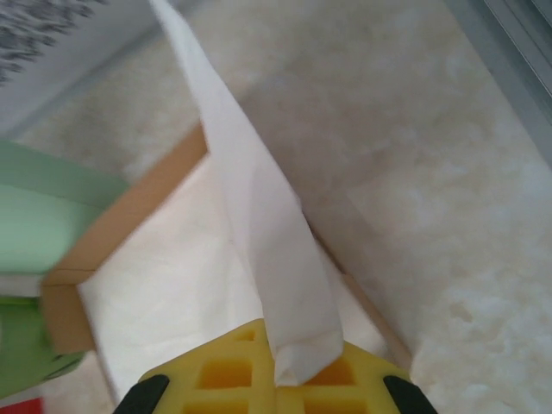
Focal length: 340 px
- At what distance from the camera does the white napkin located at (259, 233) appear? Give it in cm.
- 7.6 centimetres
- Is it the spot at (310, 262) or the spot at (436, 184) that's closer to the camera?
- the spot at (310, 262)
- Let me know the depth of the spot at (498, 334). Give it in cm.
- 19.5 centimetres
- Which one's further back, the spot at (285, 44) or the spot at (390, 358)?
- the spot at (285, 44)
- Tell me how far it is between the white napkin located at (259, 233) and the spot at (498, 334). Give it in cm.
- 19.0 centimetres
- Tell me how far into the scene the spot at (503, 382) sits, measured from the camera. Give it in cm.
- 18.9 centimetres
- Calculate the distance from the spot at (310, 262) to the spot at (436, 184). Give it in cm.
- 18.4 centimetres
